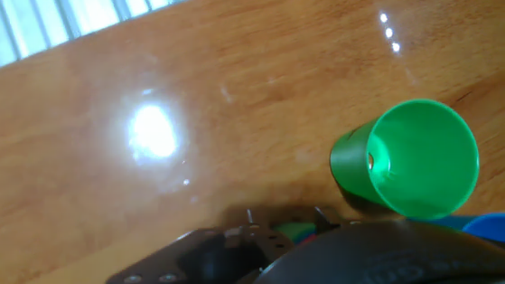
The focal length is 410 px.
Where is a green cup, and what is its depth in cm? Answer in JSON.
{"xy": [406, 158], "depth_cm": 33.9}
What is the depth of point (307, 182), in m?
0.35
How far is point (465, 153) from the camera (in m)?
0.28
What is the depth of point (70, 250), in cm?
32.5
